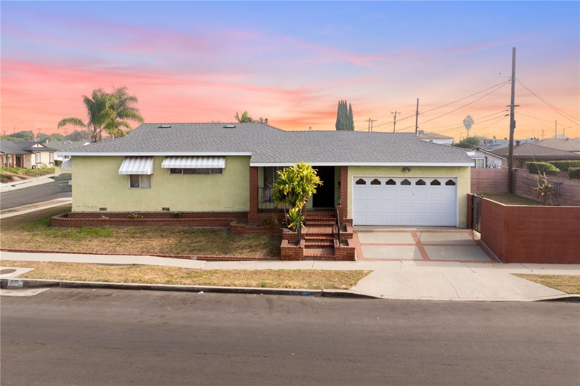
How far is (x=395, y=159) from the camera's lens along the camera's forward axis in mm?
18719

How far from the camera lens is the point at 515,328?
29.3 feet

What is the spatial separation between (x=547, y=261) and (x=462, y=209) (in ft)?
15.9

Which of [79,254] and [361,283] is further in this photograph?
[79,254]

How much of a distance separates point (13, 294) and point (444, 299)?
10888mm

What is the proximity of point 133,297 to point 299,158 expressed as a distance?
974cm

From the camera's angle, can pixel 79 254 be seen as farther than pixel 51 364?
Yes

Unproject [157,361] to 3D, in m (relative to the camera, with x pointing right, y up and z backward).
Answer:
(-2.17, -2.76, -7.39)

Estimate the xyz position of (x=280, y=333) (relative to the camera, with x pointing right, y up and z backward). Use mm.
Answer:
(-175, -2708, -8672)

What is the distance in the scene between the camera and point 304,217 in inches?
702

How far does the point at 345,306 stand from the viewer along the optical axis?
10.5 m

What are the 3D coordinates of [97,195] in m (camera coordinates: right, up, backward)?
(-8.76, -0.10, -20.44)

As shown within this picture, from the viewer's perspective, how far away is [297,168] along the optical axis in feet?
54.2

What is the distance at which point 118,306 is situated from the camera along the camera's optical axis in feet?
34.1

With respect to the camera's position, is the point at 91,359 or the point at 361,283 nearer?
the point at 91,359

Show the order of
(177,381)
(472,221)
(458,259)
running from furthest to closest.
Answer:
(472,221) > (458,259) > (177,381)

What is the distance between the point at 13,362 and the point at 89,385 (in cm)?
180

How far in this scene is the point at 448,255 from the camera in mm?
15266

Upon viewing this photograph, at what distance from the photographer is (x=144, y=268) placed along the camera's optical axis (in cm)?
1405

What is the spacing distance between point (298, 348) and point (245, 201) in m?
12.6

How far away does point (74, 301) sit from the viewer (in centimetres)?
1083

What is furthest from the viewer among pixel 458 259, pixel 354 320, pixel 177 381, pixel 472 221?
pixel 472 221

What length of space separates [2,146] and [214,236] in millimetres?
57859
